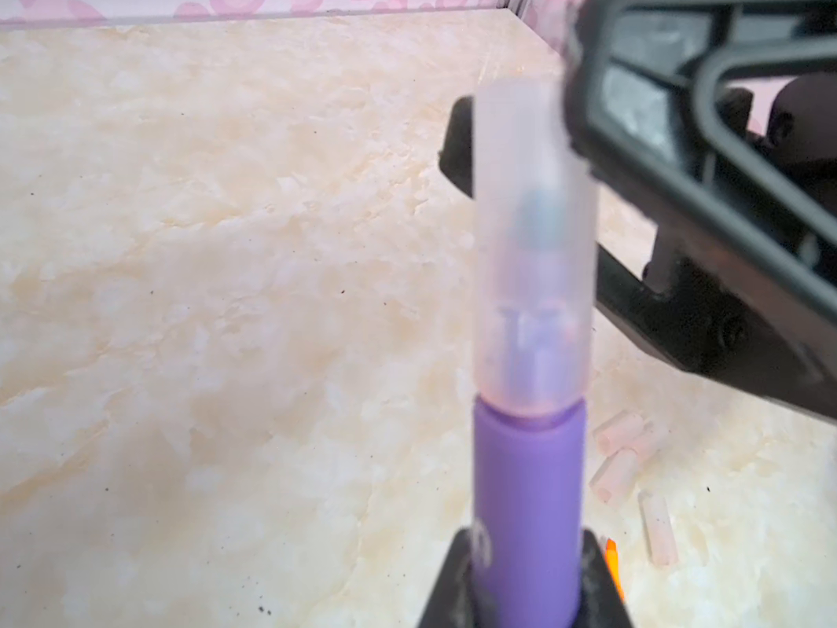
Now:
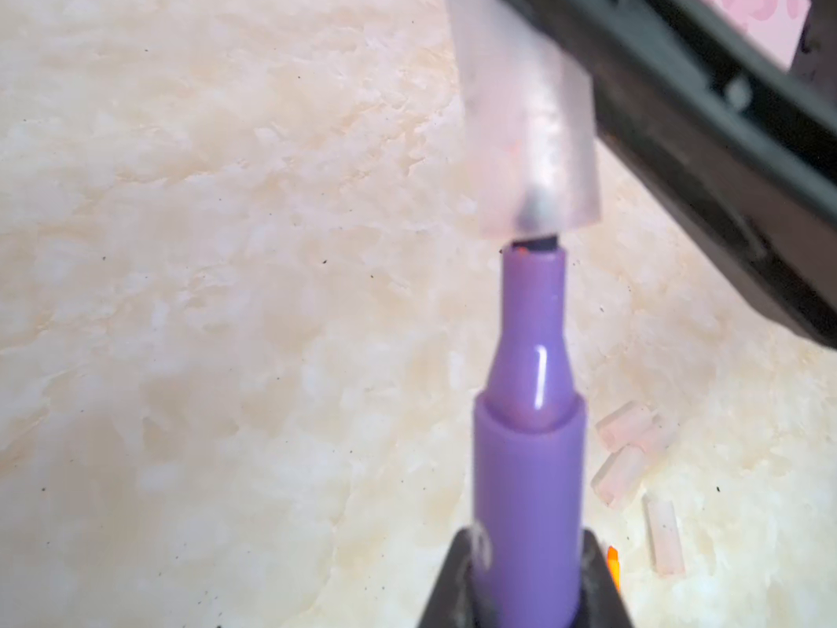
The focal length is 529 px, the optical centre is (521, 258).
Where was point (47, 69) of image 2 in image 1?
[98, 133]
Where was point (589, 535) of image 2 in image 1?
on the gripper
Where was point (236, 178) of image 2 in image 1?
[263, 221]
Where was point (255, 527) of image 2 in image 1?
[289, 522]
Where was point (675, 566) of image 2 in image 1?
[670, 557]
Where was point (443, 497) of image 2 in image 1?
[454, 496]
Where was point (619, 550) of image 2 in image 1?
[617, 543]
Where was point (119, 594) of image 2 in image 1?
[173, 579]
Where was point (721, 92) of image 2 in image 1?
moved
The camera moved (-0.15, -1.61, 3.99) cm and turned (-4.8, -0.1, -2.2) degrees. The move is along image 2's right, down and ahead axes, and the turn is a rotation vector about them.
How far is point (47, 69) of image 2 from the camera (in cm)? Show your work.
Match in image 1: (98, 133)
Lens distortion: small, but non-square pixels can throw off triangulation
Depth ≈ 33.3 cm
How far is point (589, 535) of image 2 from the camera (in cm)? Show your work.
Match in image 1: it moves with the camera, so can't triangulate
Depth ≈ 7.8 cm
